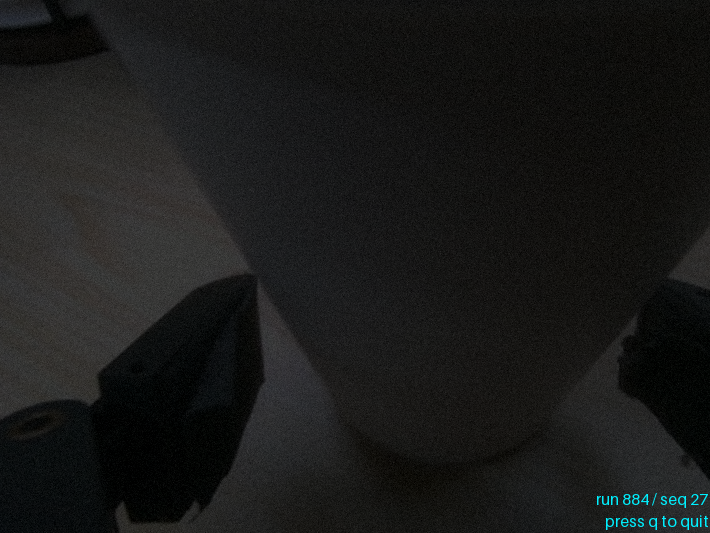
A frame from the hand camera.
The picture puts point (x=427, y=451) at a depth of 107 mm.
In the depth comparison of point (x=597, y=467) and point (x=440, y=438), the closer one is point (x=440, y=438).
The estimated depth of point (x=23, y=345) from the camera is 149 mm.
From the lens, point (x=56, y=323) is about 153 mm away.
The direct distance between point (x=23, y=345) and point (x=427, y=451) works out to 121 mm.
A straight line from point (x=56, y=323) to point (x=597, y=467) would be 155 mm long.
